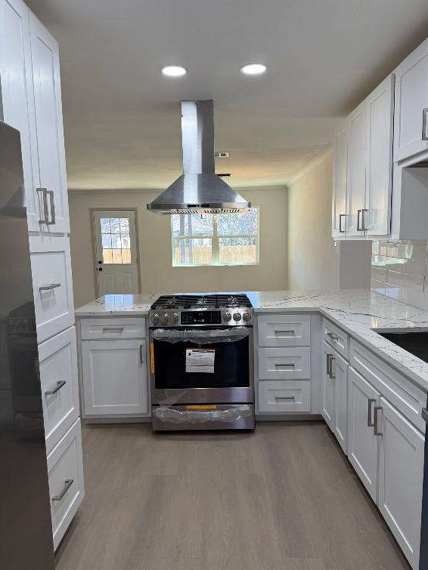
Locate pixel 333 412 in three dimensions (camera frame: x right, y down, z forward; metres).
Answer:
(0.75, 0.81, 2.59)

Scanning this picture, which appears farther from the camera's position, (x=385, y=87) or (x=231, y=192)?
(x=231, y=192)

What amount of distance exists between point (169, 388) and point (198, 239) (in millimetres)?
5395

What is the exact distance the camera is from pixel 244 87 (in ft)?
8.48

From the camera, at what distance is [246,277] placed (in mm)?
7930

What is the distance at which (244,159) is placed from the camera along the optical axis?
5000mm

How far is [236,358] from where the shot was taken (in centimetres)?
279

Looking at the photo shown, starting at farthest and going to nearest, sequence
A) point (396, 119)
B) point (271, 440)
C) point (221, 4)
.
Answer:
point (271, 440), point (396, 119), point (221, 4)

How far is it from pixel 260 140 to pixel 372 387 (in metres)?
2.89

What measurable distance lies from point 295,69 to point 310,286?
12.9ft

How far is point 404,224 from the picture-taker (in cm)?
211

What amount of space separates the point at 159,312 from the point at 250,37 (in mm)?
1663

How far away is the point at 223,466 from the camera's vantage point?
243cm

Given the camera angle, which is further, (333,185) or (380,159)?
(333,185)

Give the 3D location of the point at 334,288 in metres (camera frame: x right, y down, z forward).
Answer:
(1.35, 0.04, 4.58)

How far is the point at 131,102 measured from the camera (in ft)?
9.23

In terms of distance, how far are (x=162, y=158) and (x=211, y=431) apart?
324 centimetres

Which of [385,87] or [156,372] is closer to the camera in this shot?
[385,87]

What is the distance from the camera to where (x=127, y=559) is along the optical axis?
1722 millimetres

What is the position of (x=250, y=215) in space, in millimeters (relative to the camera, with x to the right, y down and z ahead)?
(705, -1337, 7883)

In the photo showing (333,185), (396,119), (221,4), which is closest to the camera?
(221,4)

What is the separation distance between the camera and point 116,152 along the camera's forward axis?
4438 mm

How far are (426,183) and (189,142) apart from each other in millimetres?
1683
